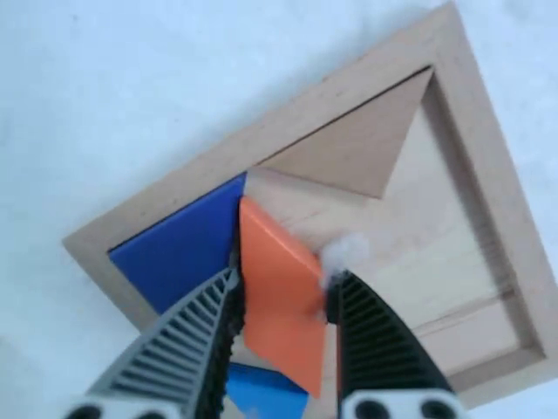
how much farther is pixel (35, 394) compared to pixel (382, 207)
3.4 cm
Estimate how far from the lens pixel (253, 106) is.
10.7 cm
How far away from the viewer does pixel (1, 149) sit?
11.4 cm
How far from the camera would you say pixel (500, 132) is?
10.3 cm
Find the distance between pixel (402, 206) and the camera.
11.7 cm
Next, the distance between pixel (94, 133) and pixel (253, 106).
4.6 cm
